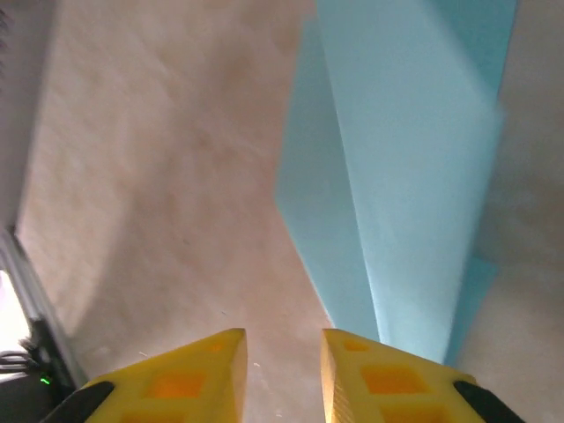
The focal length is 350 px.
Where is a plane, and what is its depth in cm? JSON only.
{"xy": [405, 176], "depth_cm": 14.3}
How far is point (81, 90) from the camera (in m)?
0.372
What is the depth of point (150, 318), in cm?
26.6
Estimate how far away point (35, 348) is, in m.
0.407
